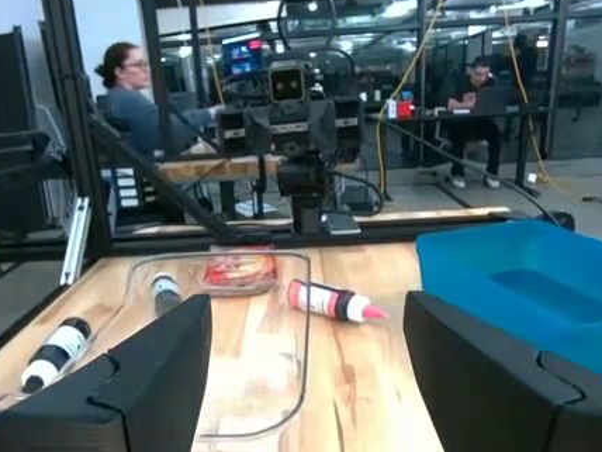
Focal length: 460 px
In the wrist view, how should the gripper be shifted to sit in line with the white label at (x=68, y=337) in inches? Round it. left 9 / down 8
